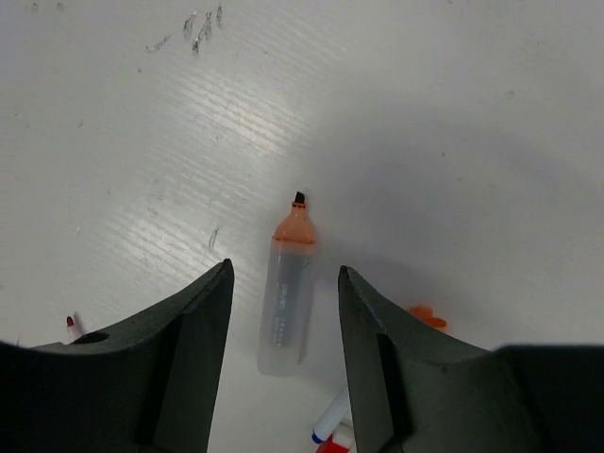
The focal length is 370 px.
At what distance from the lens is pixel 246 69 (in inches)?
7.32

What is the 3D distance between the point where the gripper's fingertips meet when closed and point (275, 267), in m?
0.05

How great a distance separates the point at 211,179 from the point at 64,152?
0.08m

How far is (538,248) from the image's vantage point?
7.81 inches

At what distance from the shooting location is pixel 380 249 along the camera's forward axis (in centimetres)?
20.1

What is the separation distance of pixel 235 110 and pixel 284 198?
5.2 centimetres

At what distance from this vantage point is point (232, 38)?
7.21 inches

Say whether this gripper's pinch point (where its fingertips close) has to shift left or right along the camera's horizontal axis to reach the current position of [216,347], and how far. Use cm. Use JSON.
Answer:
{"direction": "left", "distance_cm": 2.2}

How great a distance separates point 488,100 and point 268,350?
17.9 cm

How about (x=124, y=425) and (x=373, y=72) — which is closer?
(x=124, y=425)

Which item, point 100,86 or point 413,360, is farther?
point 100,86

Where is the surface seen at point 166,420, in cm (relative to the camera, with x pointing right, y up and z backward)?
(-2.9, -4.1, -7.8)

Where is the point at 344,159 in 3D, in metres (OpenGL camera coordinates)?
(0.023, 0.036, -0.193)

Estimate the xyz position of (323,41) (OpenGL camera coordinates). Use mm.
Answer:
(11, 93, -182)

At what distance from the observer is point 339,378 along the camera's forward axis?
217mm

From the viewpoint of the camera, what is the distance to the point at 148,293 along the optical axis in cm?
21.1

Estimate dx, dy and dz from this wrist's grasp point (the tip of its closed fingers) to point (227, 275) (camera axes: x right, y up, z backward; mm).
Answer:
(-21, 1, 13)

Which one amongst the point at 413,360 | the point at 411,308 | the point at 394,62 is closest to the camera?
the point at 413,360

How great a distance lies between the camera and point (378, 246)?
20.1 cm

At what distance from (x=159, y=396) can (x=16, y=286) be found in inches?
7.75

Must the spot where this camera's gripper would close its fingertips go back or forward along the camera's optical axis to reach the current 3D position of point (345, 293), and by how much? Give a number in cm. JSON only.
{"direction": "back", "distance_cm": 2.1}

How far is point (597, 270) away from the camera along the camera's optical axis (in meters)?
0.20

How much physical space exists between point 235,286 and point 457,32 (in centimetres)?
17.4

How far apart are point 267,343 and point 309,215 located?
7.9 centimetres

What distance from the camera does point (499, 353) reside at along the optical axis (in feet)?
0.12

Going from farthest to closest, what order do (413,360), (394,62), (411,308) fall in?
(411,308) > (394,62) > (413,360)

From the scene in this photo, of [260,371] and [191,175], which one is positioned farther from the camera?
[260,371]
